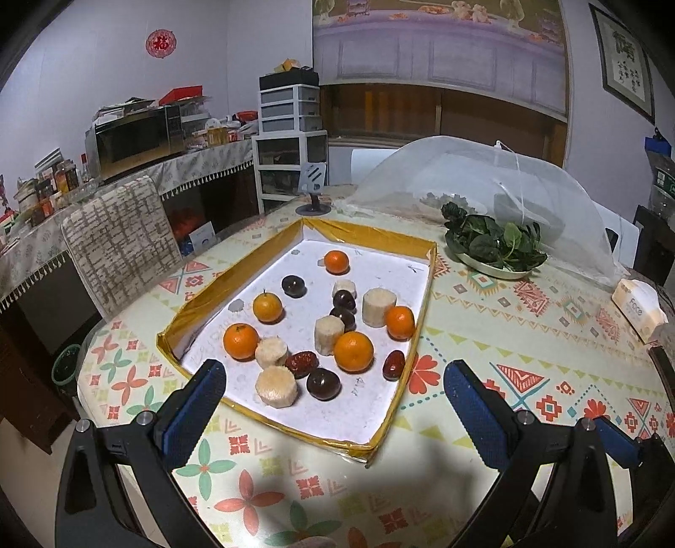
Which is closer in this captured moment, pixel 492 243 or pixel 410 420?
pixel 410 420

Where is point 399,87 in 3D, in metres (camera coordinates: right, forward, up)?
(0.391, 1.206, 1.216)

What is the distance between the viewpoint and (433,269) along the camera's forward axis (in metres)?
0.32

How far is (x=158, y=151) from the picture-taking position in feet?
3.04

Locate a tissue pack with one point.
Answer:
(639, 310)

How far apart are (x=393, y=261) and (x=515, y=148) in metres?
1.39

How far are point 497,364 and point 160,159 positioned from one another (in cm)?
146.5

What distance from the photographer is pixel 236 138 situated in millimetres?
1336

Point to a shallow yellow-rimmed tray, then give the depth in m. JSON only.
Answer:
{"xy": [193, 303], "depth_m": 0.255}

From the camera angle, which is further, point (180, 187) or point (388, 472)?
point (180, 187)

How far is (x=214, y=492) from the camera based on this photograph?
5.22 inches

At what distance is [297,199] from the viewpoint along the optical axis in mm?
654

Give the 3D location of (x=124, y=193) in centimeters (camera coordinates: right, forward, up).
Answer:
(-71.6, 61.7, 31.2)

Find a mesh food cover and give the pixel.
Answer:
(485, 177)

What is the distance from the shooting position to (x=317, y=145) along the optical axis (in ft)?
4.57

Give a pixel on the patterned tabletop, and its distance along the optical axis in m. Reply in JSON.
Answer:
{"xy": [527, 337], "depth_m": 0.256}

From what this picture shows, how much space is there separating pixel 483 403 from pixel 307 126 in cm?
158.6

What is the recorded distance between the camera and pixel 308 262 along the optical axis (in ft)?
1.26

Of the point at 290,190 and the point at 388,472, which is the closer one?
the point at 388,472

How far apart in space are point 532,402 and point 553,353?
91 millimetres

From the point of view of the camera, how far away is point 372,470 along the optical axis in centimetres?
15.7
